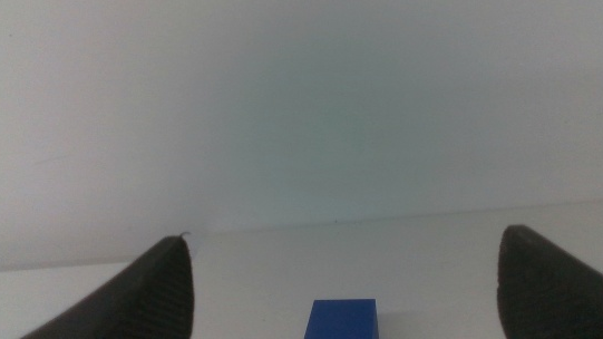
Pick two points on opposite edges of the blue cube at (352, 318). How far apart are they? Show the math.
Physical span ≈ 5.2 cm
Endpoints: (309, 318), (377, 318)
Apparent span = 377 − 309 = 68 px
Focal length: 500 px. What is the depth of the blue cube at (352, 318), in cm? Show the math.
Distance = focal length × physical span ÷ apparent span = 500 × 5.2 ÷ 68 = 38.2 cm
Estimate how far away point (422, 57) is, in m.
0.590
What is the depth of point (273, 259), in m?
0.591
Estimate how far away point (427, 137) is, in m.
0.621
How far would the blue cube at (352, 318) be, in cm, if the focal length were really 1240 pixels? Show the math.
Distance = focal length × physical span ÷ apparent span = 1240 × 5.2 ÷ 68 = 94.8 cm
